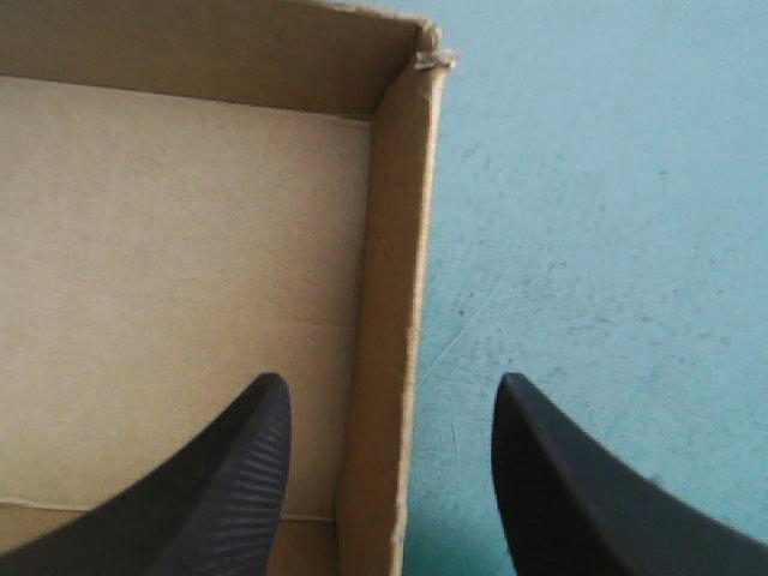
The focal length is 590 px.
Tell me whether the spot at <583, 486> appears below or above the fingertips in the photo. below
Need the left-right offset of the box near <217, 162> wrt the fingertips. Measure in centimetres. left 7.1
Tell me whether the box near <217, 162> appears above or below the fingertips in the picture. above
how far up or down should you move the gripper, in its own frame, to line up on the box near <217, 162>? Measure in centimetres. up 2.3
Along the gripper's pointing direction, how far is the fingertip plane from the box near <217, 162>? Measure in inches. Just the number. 5.7
